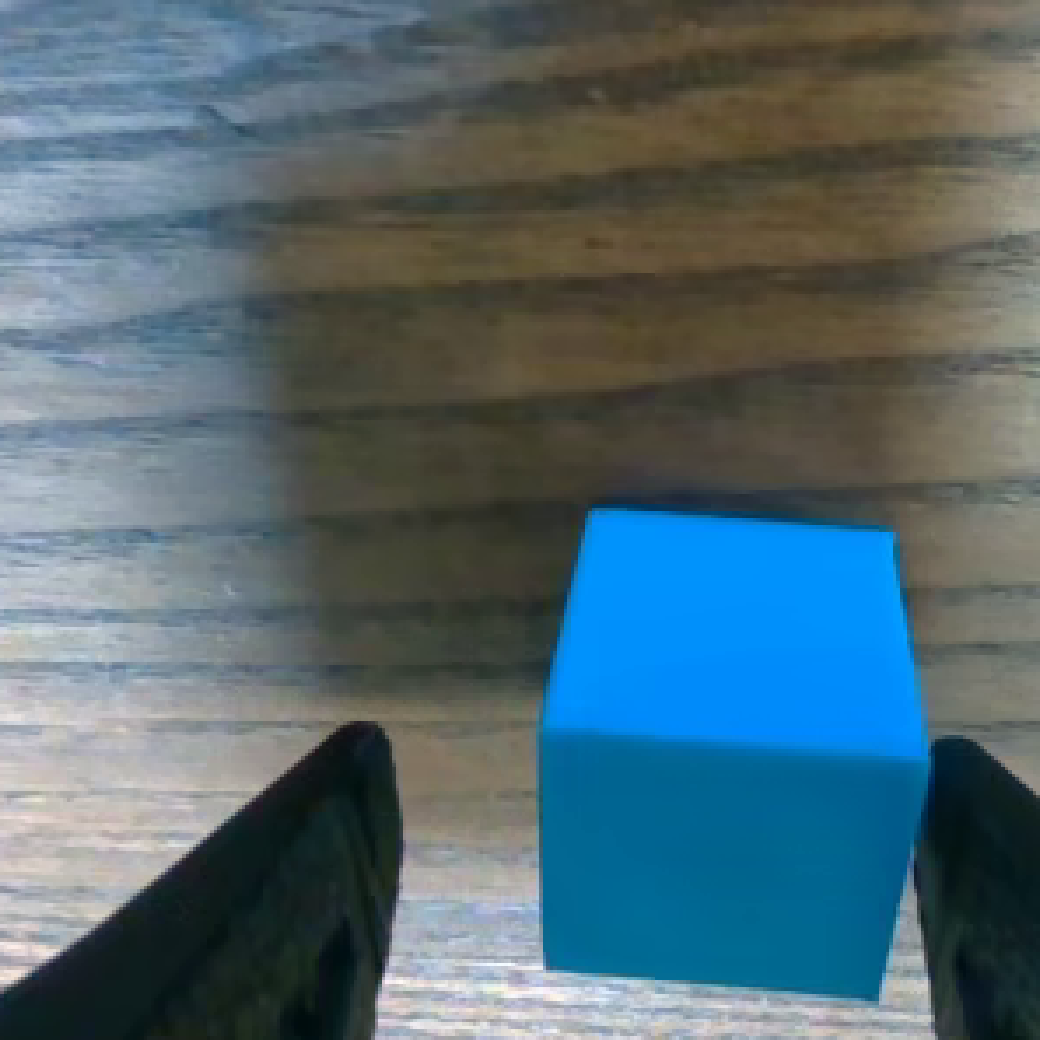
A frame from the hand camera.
* **grip width for the small blue plastic cube:** 2.6 cm
* **the small blue plastic cube range from camera:** 7.6 cm
